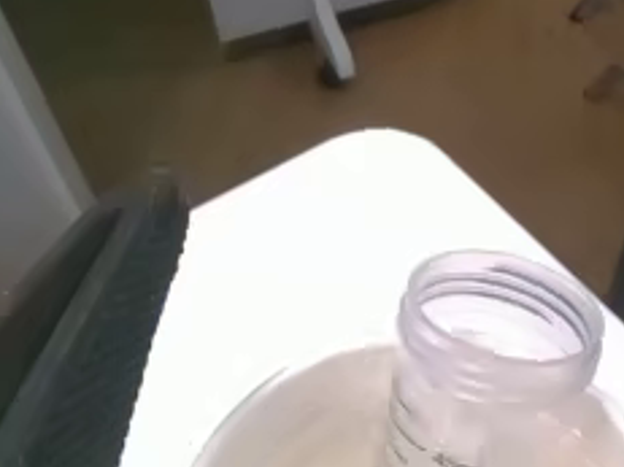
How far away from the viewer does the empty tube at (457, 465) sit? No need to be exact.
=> About 13 centimetres.
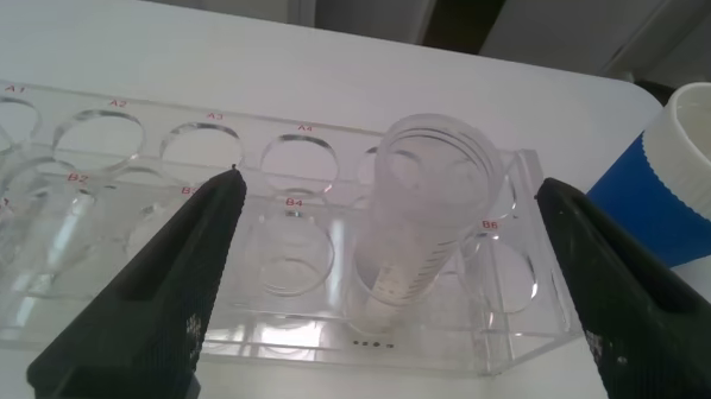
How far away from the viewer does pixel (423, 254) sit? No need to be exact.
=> About 11 centimetres.
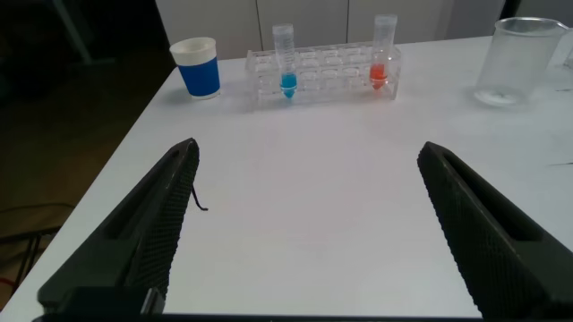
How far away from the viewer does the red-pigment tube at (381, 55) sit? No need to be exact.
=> About 44 centimetres.
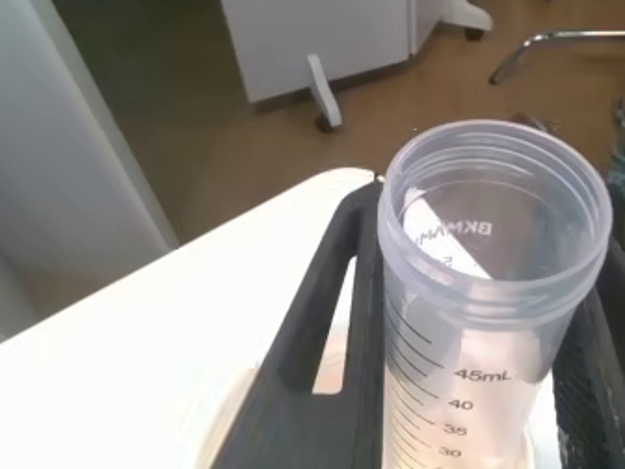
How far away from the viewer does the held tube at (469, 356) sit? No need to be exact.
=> About 10 centimetres.
